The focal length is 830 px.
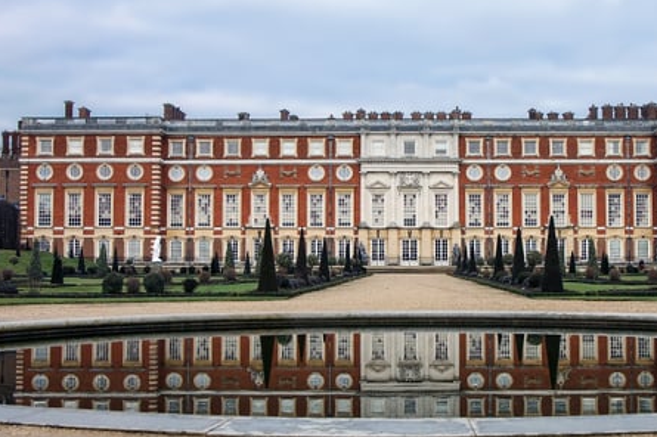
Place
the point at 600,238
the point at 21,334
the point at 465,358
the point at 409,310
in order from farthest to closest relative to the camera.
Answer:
the point at 600,238
the point at 409,310
the point at 21,334
the point at 465,358

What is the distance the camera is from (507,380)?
9.11 m

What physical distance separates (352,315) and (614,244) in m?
34.9

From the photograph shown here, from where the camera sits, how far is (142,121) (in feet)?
158

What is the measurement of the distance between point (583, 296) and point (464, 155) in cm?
2814

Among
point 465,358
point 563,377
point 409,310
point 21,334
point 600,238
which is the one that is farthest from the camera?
point 600,238

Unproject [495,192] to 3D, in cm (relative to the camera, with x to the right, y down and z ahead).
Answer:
(954, -147, 4694)

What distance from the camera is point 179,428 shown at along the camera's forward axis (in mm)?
6618

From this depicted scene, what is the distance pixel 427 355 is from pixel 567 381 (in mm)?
2658

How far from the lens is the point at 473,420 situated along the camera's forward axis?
257 inches

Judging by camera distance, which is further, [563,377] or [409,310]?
[409,310]

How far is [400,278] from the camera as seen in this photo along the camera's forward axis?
34.1 m

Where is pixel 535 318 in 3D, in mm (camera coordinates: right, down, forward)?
(3667, 1772, 14550)

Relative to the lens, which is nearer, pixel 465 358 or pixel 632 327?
pixel 465 358

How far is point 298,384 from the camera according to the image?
9179 millimetres

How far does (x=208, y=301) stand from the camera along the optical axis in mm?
19958

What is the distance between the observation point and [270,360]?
1092 cm

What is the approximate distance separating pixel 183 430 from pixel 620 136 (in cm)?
4370

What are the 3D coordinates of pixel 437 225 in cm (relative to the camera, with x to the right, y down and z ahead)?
(627, 38, 4736)

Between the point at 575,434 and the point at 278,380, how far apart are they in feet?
13.6

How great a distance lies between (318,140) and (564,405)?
40677mm

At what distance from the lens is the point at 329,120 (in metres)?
48.0

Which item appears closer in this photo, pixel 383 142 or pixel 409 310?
pixel 409 310
